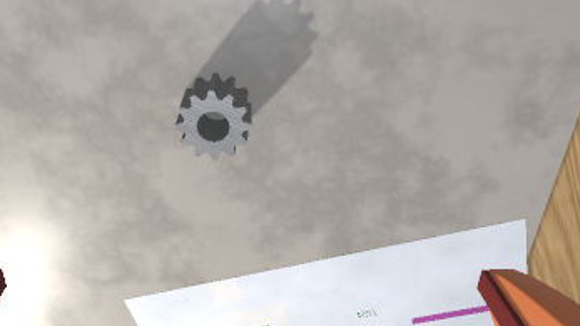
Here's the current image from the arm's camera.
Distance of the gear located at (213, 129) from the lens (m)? roughly 0.211 metres
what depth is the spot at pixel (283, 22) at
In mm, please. roughly 202 millimetres
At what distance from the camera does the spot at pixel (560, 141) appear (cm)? roughly 23.5 centimetres
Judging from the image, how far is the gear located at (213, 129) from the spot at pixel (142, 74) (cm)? roughly 3.8 centimetres
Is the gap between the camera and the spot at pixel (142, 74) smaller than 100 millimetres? no
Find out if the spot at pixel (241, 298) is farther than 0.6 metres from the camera no
